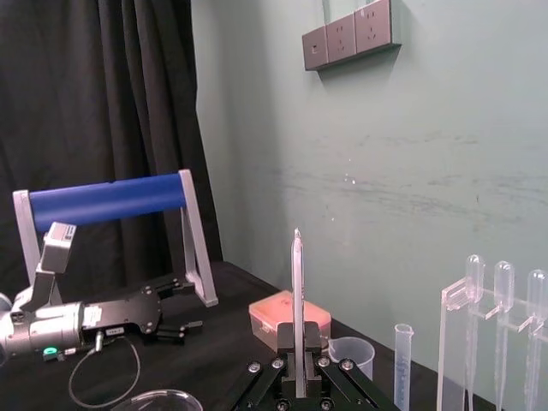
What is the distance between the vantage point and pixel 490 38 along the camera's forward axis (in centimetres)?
55.1

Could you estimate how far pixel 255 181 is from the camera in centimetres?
125.4

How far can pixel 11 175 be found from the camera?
3.678 feet

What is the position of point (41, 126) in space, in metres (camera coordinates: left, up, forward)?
(0.790, 0.284, 1.119)

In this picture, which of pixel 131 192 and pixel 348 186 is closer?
pixel 131 192

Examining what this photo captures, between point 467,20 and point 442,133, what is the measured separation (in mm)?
191

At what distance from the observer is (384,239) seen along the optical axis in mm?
816

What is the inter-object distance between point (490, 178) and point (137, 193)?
0.648 meters

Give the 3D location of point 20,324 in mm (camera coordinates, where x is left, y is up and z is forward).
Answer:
(303, -134, 393)

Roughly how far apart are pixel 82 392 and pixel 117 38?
0.995 m

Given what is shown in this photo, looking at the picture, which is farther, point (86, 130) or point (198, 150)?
point (86, 130)

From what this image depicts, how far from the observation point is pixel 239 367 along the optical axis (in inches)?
19.83

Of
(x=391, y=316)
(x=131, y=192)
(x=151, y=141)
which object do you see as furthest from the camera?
(x=151, y=141)

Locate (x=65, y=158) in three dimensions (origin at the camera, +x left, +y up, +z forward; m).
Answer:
(0.731, 0.180, 1.153)

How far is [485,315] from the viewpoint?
27.7 cm

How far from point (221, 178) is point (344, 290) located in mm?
771

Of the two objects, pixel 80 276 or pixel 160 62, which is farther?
pixel 80 276

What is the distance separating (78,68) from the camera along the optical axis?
110.6 cm

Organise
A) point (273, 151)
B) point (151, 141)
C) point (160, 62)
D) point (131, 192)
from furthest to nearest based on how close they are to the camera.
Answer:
point (273, 151) > point (151, 141) > point (160, 62) > point (131, 192)

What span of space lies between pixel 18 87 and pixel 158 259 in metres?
0.719

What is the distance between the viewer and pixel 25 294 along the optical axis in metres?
0.392

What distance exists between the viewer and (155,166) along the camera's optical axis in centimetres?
104.4

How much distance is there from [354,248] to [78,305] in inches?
26.16
